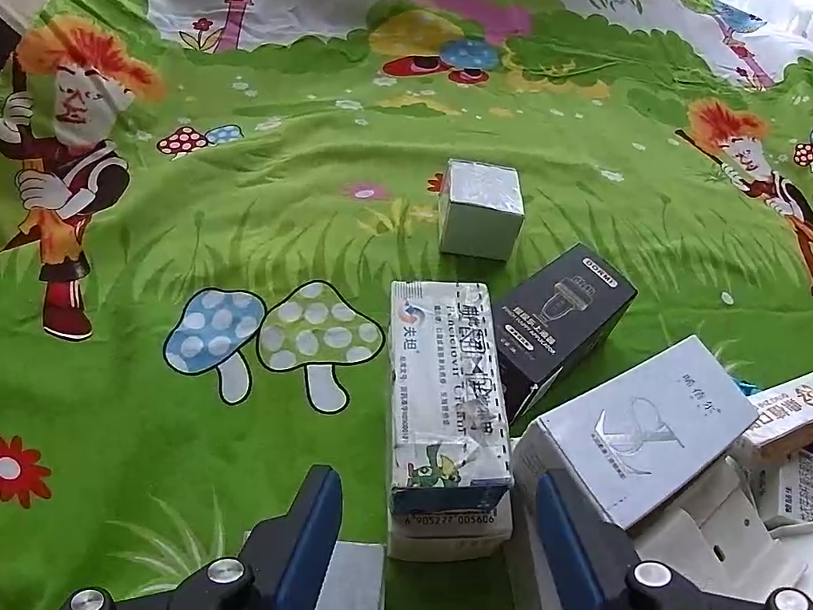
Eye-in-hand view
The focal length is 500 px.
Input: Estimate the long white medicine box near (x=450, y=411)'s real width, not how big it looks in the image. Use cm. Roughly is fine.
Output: 3cm
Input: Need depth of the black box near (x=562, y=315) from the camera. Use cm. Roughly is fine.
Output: 20cm
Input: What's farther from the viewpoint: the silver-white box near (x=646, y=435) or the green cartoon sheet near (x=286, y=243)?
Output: The green cartoon sheet
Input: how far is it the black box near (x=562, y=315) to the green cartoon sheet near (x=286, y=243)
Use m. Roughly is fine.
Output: 0.15m
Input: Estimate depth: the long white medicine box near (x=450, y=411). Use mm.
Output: 141mm
